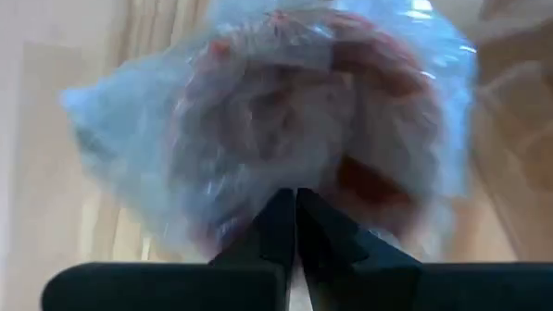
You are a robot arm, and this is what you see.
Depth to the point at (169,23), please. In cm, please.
Approx. 15.0 cm
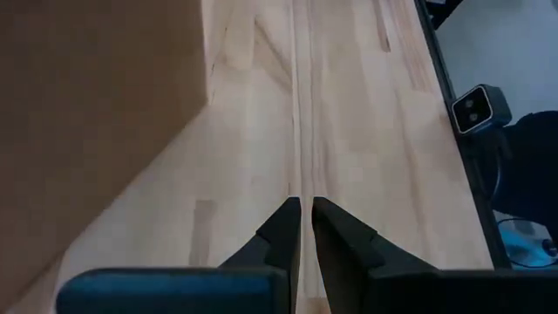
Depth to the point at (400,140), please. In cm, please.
Approx. 32.2 cm
